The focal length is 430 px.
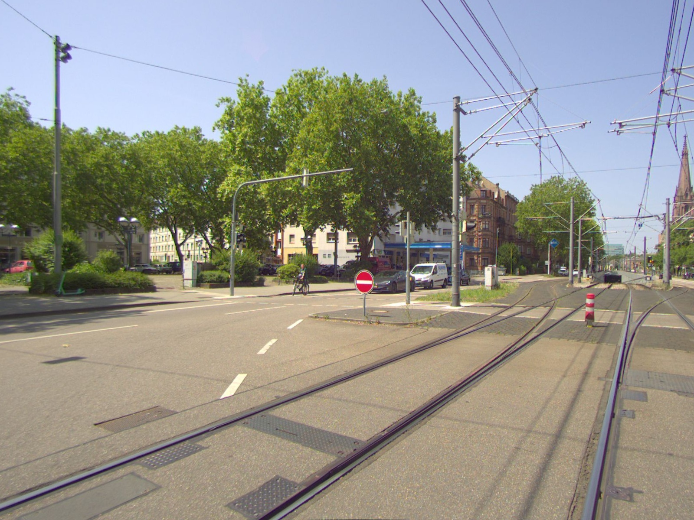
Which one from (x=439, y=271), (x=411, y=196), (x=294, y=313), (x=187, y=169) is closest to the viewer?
(x=294, y=313)

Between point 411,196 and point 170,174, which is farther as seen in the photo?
point 170,174

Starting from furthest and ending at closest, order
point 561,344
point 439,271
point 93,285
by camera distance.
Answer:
point 439,271, point 93,285, point 561,344

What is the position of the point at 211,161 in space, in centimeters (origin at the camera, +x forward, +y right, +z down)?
(5409, -1699, -1186)

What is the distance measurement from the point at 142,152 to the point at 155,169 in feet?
11.3

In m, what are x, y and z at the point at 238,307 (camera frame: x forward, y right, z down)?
(14.19, -3.58, 1.52)

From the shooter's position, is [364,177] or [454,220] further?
[364,177]

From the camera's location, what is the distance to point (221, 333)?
897cm

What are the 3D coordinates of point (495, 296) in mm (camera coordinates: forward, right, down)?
(18215, 6440, 1505)

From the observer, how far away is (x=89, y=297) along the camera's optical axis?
1676 cm

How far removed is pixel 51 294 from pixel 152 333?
11.1 m

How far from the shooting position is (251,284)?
88.0ft

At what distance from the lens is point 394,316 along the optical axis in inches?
431

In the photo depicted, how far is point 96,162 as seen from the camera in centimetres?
4776

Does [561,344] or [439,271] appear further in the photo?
[439,271]

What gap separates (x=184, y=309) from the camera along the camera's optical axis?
45.5 feet

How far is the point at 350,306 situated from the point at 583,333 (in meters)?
6.53

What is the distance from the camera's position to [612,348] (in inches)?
293

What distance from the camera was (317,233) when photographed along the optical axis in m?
71.6

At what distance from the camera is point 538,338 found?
27.4 ft

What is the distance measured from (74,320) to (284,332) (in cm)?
636

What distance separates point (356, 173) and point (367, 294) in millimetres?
19965

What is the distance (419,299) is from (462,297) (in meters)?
2.03
